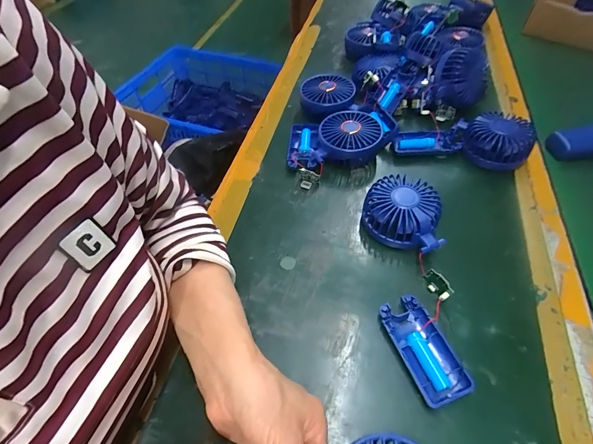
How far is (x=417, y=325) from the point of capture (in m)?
0.309

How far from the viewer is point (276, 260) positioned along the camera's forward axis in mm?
365

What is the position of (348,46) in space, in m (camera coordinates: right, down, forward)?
(0.106, -0.356, 0.643)

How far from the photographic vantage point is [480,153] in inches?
16.73

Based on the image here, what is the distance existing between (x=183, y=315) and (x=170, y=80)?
1489 mm

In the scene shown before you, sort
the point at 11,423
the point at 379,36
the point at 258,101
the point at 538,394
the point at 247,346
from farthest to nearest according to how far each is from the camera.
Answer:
the point at 258,101 > the point at 379,36 > the point at 538,394 > the point at 247,346 > the point at 11,423

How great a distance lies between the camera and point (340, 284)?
34.6cm

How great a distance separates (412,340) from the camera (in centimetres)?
29.4

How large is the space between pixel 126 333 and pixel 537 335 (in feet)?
1.147

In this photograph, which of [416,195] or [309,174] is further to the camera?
[309,174]

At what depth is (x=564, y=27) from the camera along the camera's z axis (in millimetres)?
626

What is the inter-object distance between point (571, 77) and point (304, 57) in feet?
2.026

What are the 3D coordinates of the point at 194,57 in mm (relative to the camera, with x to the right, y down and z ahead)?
(-480, -779, 1520)

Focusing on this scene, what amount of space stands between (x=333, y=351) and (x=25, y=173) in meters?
0.265

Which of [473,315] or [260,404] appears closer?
[260,404]

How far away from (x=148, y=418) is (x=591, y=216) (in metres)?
0.693

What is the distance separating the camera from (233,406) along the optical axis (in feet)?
0.708

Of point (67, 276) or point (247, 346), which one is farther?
point (247, 346)

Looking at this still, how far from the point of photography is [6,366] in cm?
15.7

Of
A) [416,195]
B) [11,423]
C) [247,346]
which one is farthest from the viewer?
[416,195]

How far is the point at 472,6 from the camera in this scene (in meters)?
0.640

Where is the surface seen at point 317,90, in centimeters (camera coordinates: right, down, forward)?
(3.4, -20.7, 50.2)

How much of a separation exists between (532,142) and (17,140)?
1.754 ft
